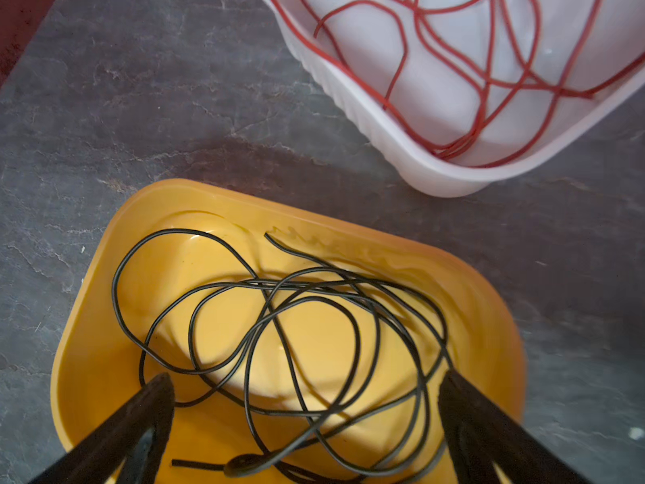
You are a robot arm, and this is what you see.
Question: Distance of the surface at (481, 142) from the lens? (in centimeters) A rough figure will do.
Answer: Roughly 21 cm from the viewpoint.

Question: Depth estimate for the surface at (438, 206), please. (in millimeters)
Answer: Depth: 208 mm.

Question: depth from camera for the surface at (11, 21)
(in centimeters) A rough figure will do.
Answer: It's roughly 33 cm from the lens.

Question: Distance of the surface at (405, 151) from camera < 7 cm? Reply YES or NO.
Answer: NO

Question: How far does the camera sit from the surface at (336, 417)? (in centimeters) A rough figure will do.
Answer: Depth: 19 cm.

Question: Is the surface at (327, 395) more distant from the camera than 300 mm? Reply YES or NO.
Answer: NO

